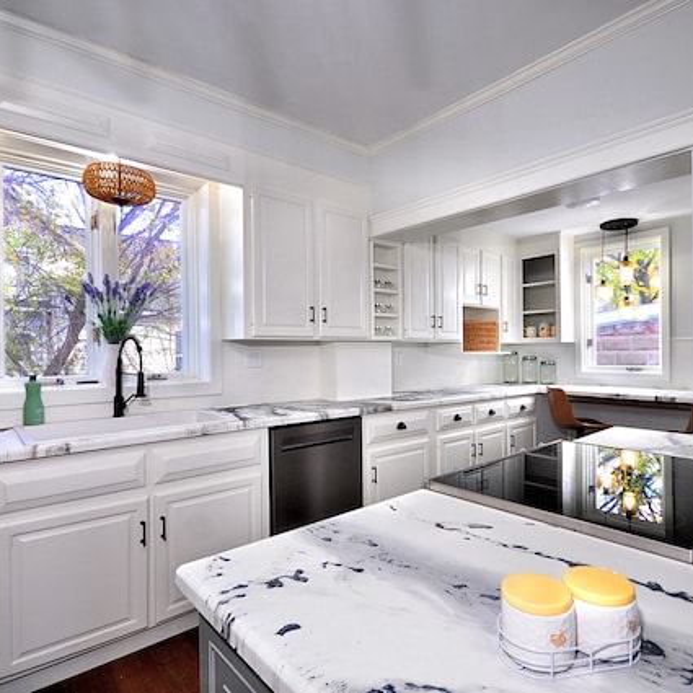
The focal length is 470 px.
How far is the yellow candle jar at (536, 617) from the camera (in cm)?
53.9
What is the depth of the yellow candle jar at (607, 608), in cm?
55.1
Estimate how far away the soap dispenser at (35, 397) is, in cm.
210.9
